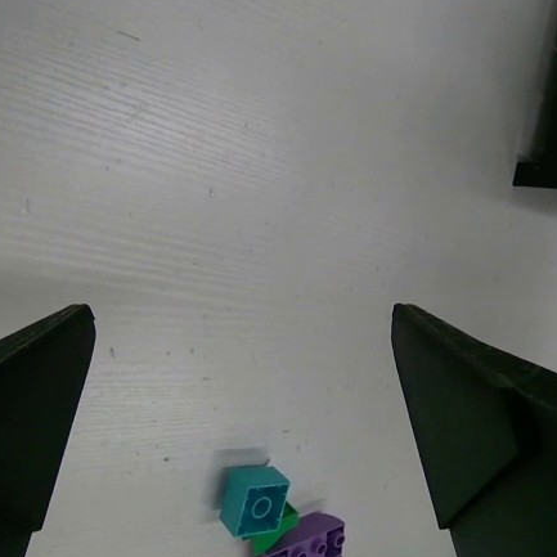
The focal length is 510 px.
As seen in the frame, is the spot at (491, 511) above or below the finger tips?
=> Below
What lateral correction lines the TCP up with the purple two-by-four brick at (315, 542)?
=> Right 43 mm
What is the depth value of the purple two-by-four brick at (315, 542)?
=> 325 mm
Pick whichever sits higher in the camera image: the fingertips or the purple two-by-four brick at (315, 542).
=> The fingertips
